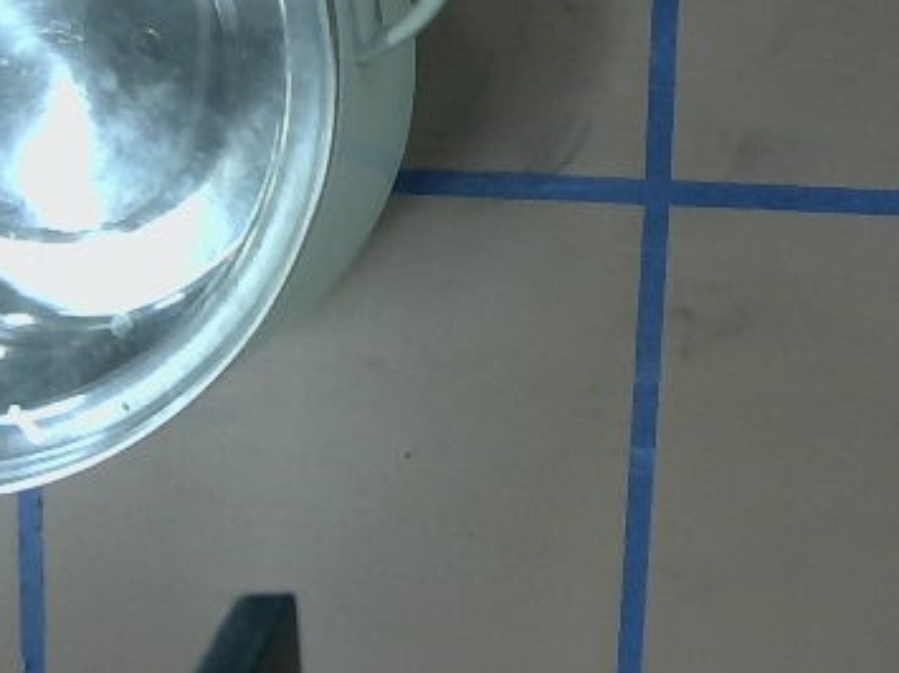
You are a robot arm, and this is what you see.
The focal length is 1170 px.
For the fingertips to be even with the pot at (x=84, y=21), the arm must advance 246 millimetres.
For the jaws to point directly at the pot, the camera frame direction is up.
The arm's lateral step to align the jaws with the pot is 174 millimetres left.
